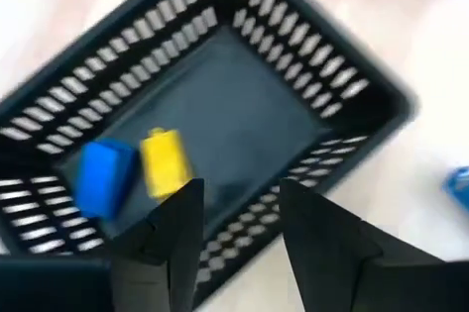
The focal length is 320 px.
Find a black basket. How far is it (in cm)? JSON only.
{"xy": [280, 103], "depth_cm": 17.9}
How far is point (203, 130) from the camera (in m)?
0.178
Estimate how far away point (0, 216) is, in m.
0.128
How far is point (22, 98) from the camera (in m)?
0.132
